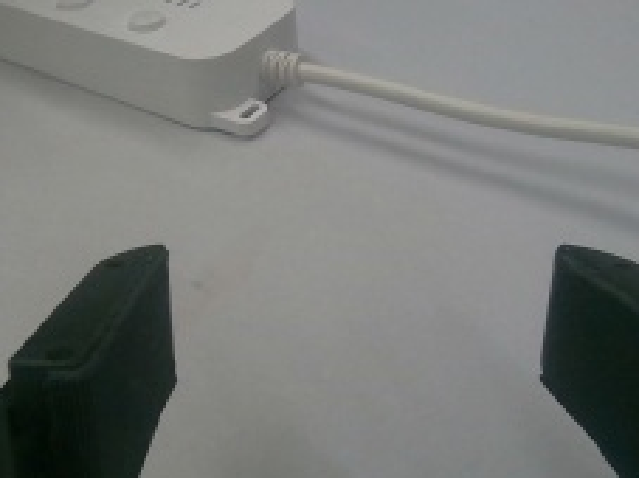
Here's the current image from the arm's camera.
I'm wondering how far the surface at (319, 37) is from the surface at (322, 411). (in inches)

8.0 inches

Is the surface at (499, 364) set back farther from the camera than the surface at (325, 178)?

nope

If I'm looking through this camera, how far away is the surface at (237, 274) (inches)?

7.4 inches

